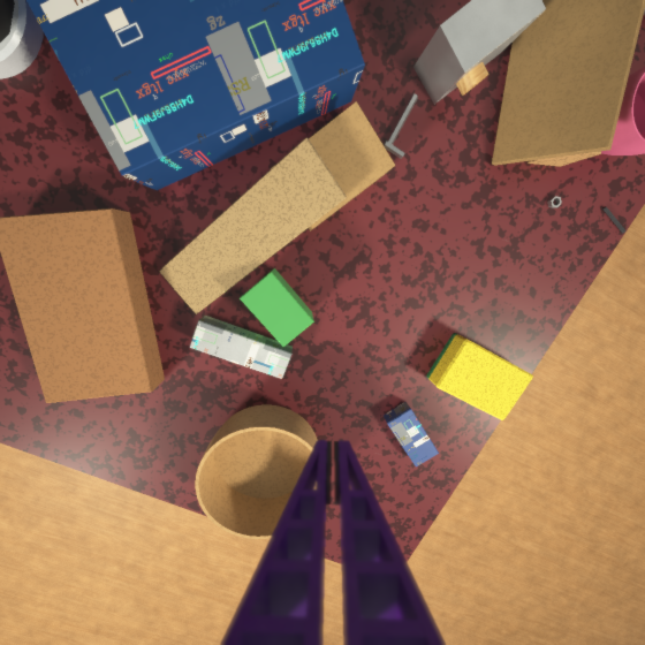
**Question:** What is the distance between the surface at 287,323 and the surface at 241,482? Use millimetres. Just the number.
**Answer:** 199

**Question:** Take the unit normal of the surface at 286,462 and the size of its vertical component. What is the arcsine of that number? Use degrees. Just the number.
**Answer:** 90

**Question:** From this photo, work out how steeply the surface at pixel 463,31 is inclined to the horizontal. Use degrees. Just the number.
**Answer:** 0

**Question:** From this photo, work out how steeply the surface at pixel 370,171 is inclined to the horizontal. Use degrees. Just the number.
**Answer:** 0

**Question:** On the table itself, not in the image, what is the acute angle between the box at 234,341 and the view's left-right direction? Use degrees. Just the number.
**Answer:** 22

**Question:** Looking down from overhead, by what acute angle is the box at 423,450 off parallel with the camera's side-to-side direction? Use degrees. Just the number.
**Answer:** 58

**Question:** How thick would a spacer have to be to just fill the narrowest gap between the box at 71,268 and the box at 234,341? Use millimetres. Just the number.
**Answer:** 38

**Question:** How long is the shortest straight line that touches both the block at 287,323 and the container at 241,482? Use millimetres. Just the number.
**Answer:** 75

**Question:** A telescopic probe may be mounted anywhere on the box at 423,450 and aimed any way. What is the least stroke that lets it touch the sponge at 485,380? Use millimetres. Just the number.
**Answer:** 34

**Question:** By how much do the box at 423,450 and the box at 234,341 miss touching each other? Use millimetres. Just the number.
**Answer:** 120

